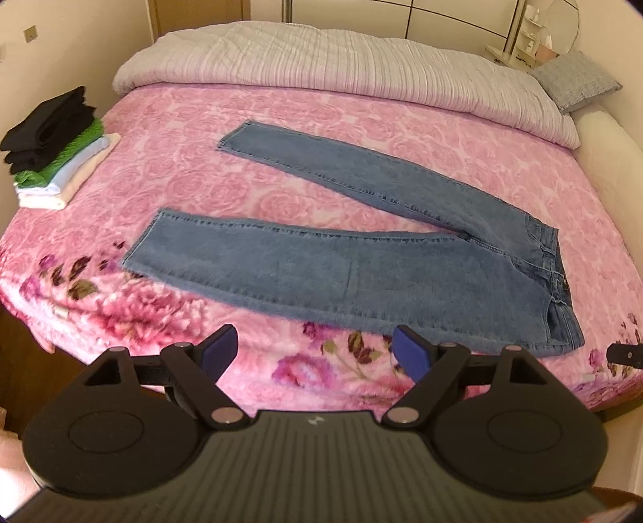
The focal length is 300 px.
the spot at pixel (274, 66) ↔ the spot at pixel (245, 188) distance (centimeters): 58.1
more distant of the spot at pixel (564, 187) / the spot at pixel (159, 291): spot at pixel (564, 187)
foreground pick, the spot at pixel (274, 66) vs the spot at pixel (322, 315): spot at pixel (322, 315)
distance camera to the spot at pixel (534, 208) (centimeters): 70.0
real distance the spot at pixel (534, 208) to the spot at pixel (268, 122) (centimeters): 82.9
